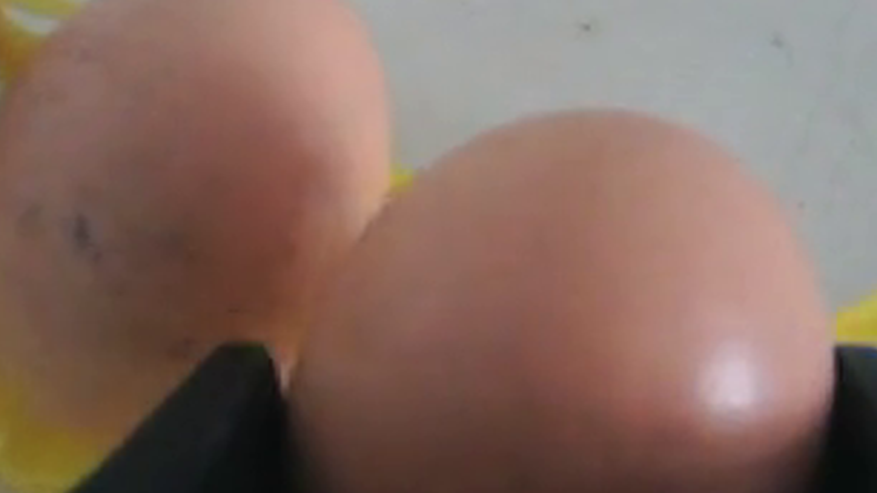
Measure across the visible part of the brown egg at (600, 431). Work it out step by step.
Actual span ≈ 4.0 cm
Edge pixels: (302, 355), (808, 485)
Span in pixels = √((808 − 302)² + (485 − 355)²) = 522 px
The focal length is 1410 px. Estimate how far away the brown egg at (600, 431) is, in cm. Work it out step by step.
Distance = focal length × actual span ÷ span in pixels = 1410 × 4.0 ÷ 522 = 10.8 cm
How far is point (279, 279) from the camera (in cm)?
14.5
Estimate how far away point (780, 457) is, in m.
0.105
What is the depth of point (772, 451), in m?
0.104
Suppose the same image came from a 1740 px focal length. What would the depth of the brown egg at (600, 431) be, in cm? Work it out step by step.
Distance = focal length × actual span ÷ span in pixels = 1740 × 4.0 ÷ 522 = 13.3 cm
